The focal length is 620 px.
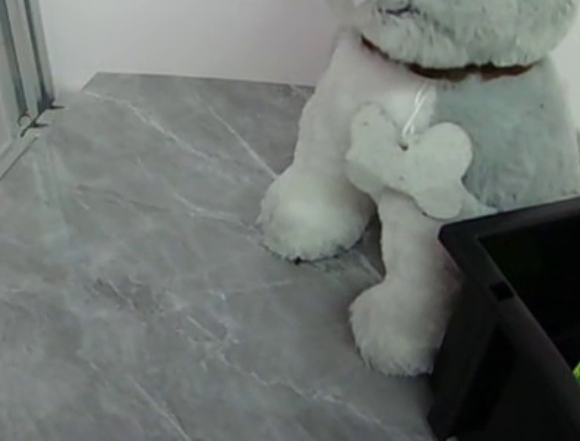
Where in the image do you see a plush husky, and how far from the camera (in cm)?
(429, 15), 18.0 cm

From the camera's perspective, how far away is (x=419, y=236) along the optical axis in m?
0.232

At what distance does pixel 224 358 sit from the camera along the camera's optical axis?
257mm

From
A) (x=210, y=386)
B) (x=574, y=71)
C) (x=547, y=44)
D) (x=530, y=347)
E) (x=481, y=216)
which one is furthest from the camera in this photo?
(x=574, y=71)

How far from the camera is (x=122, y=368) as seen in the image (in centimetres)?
24.9

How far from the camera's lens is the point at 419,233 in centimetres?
23.1

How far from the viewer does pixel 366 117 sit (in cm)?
23.2

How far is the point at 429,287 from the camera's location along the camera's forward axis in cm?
23.4

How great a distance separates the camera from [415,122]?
0.716 feet

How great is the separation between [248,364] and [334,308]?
52mm

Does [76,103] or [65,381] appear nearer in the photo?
[65,381]

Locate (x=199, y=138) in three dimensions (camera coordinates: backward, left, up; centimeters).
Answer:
(-39.9, 5.8, 5.4)

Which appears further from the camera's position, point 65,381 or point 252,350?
point 252,350

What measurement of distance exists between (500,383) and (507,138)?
8.6cm

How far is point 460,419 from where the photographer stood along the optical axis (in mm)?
214

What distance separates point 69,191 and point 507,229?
9.93 inches

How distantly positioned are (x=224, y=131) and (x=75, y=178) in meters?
0.104

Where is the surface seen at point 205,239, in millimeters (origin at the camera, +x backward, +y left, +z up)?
(-318, 44, -10)
